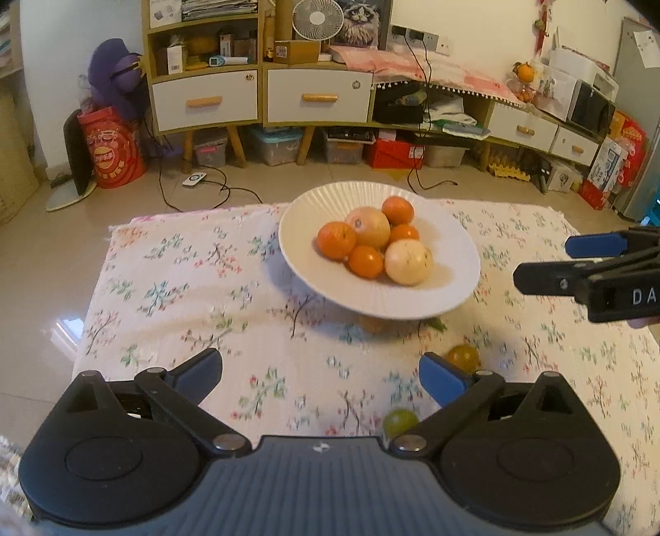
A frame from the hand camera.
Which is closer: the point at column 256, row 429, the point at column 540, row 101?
point at column 256, row 429
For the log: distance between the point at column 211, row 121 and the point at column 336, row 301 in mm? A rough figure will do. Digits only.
947
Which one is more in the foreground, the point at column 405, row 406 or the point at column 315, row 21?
point at column 405, row 406
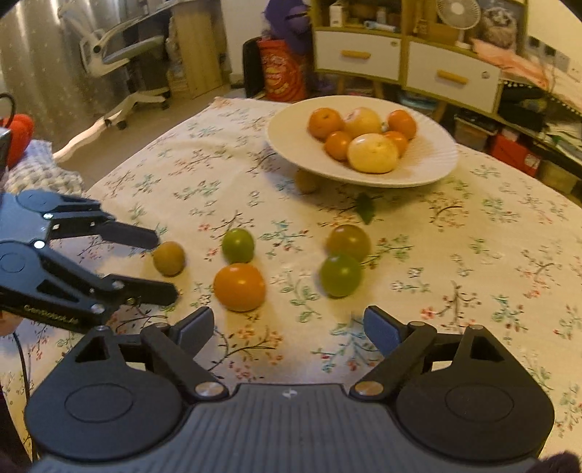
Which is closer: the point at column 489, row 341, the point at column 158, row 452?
point at column 158, row 452
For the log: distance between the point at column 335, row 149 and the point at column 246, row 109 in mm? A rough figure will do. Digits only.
227
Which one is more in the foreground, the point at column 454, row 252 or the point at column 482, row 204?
point at column 454, row 252
